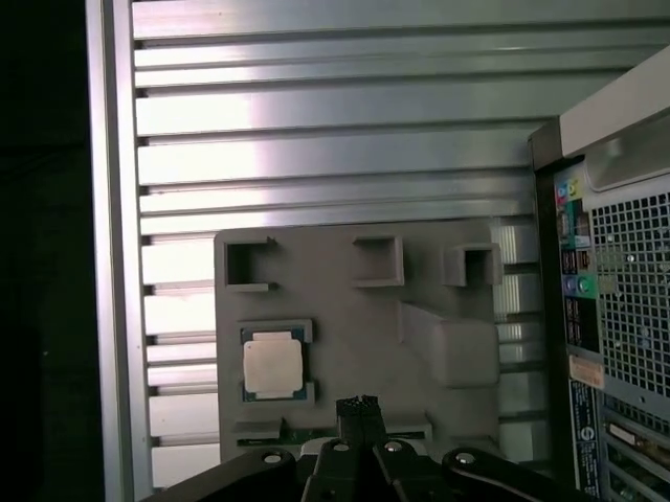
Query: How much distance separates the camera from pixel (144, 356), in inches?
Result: 12.9 inches.
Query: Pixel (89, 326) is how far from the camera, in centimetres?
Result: 115.3 centimetres.
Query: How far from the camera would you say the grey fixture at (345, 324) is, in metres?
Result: 0.324 metres.
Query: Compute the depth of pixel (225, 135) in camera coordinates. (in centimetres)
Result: 33.4 centimetres.
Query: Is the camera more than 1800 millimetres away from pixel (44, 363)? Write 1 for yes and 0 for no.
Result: 0
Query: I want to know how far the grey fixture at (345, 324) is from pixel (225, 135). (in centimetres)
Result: 17.9 centimetres.
